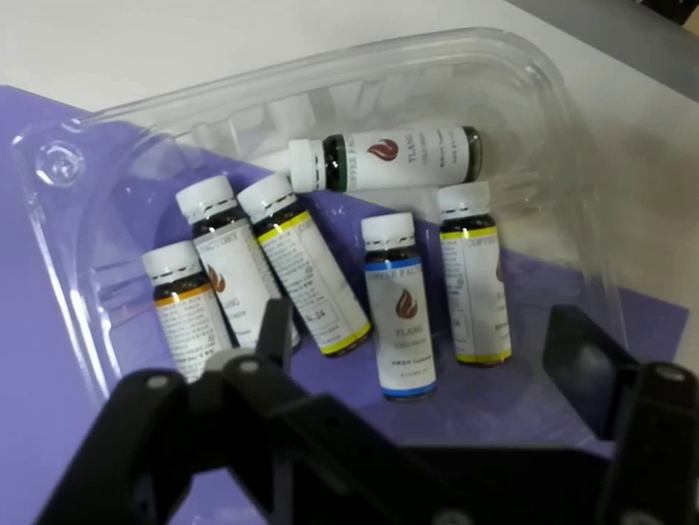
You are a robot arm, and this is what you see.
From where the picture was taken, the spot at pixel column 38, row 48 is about 8.5 inches away.
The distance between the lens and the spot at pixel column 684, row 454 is 3.5 inches.
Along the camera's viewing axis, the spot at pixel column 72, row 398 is 9.0 inches out.
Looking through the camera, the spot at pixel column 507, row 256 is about 10.0 inches away.
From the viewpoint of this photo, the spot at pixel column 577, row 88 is 10.0 inches away.
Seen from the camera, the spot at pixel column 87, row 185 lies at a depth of 8.7 inches.
